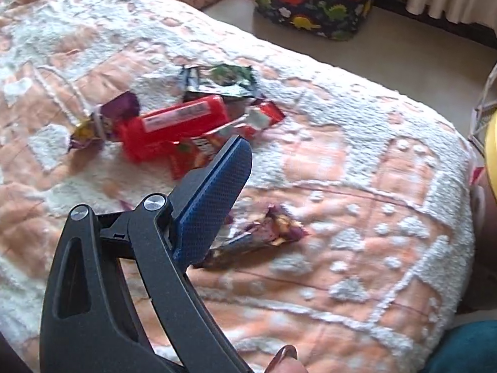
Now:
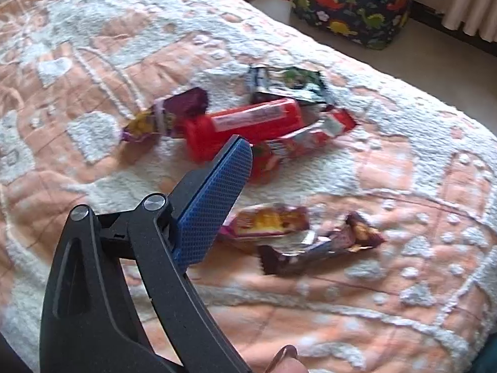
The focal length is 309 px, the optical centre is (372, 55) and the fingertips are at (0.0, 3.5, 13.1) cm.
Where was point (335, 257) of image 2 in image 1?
[257, 250]
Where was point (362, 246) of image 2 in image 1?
[285, 240]
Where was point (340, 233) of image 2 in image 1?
[260, 226]
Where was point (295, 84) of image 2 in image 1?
[225, 80]
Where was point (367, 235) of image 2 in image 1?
[288, 228]
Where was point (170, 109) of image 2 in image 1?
[106, 114]
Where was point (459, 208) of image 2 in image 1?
[395, 197]
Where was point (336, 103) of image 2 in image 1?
[265, 96]
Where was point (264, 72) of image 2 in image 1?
[196, 71]
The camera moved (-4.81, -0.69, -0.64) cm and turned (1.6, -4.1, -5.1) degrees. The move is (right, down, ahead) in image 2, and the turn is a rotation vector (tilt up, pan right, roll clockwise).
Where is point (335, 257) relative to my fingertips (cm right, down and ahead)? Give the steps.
Same point in image 1: (257, 250)
Lens distortion: too large to triangulate
Estimated depth ~ 16.4 cm
Right of the camera ~ -2.3 cm
Down from the camera ~ 12.8 cm
Offset = (right, down, depth) - fingertips = (-2.3, 12.8, 16.4) - (0.0, 3.5, 13.1) = (-2.3, 9.3, 3.3) cm
Between the fingers? no
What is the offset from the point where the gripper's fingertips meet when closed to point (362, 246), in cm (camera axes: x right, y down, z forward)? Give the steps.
Same point in image 1: (285, 240)
Lens distortion: too large to triangulate
Estimated depth ~ 17.3 cm
Right of the camera ~ -0.6 cm
Down from the camera ~ 12.5 cm
Offset = (right, down, depth) - fingertips = (-0.6, 12.5, 17.3) - (0.0, 3.5, 13.1) = (-0.6, 9.0, 4.2) cm
Between the fingers? no
